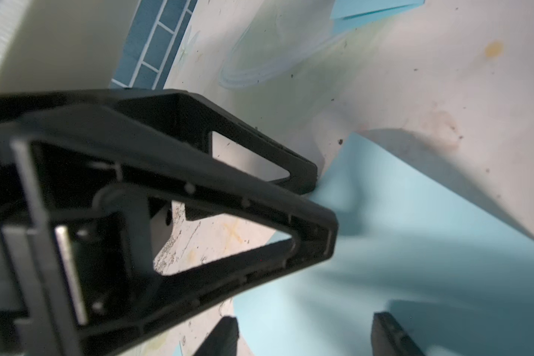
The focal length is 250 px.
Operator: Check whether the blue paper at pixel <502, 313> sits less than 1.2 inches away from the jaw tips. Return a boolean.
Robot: false
